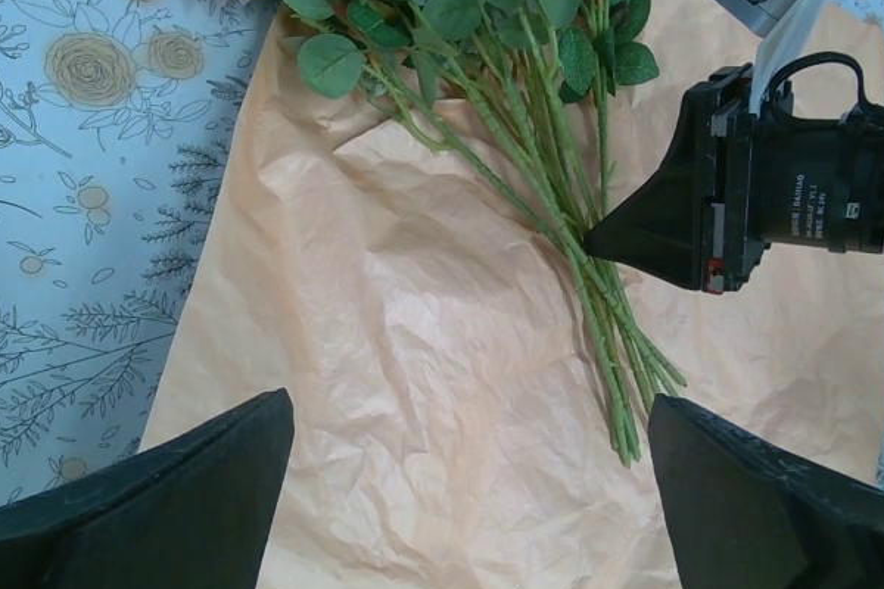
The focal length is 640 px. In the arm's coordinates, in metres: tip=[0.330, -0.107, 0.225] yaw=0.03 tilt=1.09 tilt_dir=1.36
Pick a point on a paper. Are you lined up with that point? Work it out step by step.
Paper: pixel (470, 554)
Where the gripper would land if lowered straight down: (322, 426)
Gap right in the picture ≈ 0.089 m
Gap up in the picture ≈ -0.071 m
Picture right, in the arm's axes = (cos(yaw), sin(yaw)) = (cos(0.03), sin(0.03)) = (1.000, 0.030)
Picture up, in the arm's axes = (-sin(yaw), cos(yaw)) = (-0.030, 1.000)
Move = gap right × picture right + gap up × picture up = 0.089 × (1.000, 0.030) + (-0.071) × (-0.030, 1.000) = (0.091, -0.068) m
Goal = tip + move = (0.330, -0.107) + (0.091, -0.068) = (0.421, -0.175) m
Distance to move = √(0.091² + (-0.068)²) = 0.114 m
Lined up (within 0.02 m)? 0.114 ≥ 0.02, so no
